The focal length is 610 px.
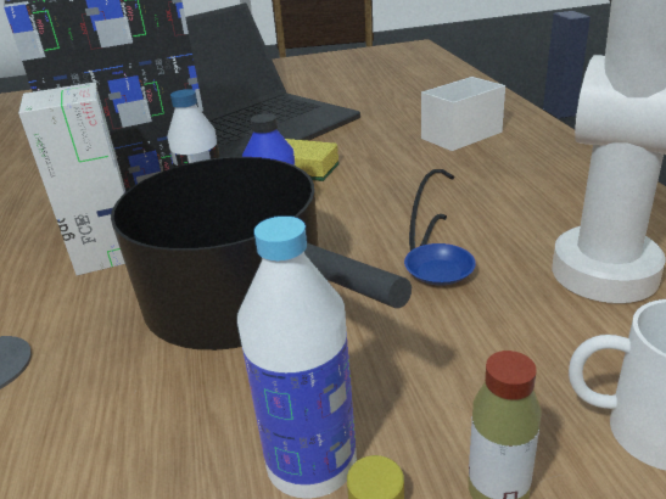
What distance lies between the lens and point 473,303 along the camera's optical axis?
24.33 inches

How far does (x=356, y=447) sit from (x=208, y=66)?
2.786ft

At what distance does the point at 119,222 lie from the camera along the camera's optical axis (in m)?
0.610

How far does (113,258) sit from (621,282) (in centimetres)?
55.4

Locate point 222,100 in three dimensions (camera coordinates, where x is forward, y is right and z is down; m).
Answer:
(1.131, -0.205, -0.276)

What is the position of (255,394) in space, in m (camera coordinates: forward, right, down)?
(0.407, -0.052, 0.097)

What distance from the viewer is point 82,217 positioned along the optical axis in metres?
0.687

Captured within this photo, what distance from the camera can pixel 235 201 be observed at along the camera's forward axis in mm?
718

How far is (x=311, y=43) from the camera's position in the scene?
263.6 centimetres

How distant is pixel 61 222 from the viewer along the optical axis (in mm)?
681

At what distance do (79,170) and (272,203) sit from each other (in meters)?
0.210

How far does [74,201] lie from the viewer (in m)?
0.675

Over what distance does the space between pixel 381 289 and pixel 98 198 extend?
40.8cm

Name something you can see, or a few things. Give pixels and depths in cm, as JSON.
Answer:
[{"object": "box", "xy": [77, 170], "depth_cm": 66.1}, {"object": "bowl", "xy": [440, 263], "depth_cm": 67.7}, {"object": "cylinder", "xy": [375, 489], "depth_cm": 41.3}, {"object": "bottle", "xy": [297, 365], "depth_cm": 37.4}]

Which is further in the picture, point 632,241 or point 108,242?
point 108,242

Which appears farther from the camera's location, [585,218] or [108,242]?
[108,242]

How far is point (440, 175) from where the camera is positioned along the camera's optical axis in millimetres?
875
